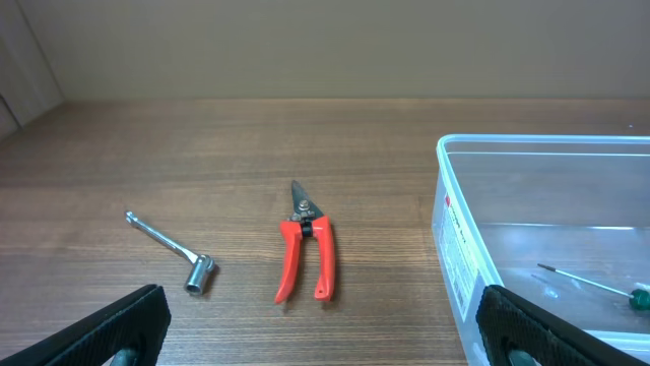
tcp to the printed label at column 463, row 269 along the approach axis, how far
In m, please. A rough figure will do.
Estimated 0.10 m.
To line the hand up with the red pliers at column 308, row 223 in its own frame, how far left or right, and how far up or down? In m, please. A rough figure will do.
It's 0.02 m left and 0.11 m down.
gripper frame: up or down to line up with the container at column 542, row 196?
Move the gripper down.
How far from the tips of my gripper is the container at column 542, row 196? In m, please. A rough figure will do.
That's about 0.30 m.
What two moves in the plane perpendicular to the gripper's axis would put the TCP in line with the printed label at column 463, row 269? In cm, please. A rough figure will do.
Go 9 cm right and 7 cm down.
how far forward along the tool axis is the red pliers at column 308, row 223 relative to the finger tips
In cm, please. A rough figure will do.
Close to 22 cm.
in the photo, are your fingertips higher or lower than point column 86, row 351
The fingertips are higher in the photo.
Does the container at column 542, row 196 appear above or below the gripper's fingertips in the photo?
The container at column 542, row 196 appears above the gripper's fingertips in the photo.
